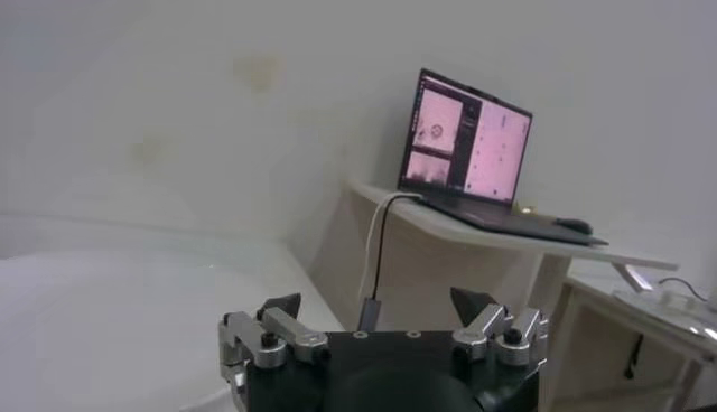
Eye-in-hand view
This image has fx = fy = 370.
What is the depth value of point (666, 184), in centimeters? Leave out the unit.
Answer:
130
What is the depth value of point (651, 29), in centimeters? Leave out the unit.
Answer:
108
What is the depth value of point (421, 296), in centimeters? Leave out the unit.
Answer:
95
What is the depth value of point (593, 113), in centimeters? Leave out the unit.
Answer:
106
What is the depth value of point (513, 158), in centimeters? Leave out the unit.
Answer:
92
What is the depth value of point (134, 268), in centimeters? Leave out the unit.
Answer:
48
